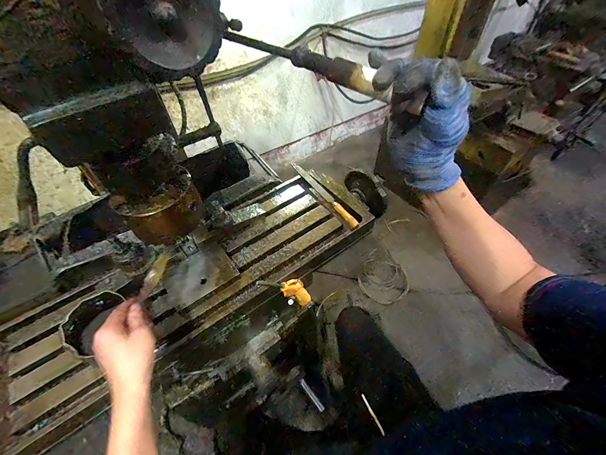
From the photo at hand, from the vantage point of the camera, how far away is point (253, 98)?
1656mm

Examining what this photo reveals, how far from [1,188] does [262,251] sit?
153.4 centimetres

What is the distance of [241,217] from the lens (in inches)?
23.30

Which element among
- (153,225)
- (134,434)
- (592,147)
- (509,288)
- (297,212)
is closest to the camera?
(592,147)

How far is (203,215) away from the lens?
0.557 meters

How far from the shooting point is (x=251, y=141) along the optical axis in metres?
1.810

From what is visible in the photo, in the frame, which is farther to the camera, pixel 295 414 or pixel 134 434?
pixel 295 414

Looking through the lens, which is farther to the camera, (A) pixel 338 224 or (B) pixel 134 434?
(A) pixel 338 224

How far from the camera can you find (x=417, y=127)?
251 millimetres

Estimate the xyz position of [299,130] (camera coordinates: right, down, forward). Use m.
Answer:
(-0.026, -0.728, 2.027)

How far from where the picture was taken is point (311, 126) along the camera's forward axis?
2061 millimetres

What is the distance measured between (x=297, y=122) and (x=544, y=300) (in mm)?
1885

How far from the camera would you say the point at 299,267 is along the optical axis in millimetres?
577

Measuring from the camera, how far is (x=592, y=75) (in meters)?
0.185

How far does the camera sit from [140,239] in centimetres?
49.7

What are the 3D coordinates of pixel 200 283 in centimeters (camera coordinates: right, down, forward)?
(-19.8, 10.9, 51.9)

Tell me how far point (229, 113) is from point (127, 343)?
153.1 cm

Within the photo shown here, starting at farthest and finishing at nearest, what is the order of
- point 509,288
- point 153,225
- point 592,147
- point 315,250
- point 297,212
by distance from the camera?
point 297,212 → point 315,250 → point 153,225 → point 509,288 → point 592,147

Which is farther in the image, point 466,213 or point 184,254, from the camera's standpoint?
point 184,254

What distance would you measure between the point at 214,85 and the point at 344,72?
1443 millimetres

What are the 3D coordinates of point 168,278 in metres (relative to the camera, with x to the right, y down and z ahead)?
(-0.264, 0.100, 0.529)

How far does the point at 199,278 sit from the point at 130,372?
21.9cm

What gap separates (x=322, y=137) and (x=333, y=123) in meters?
0.148
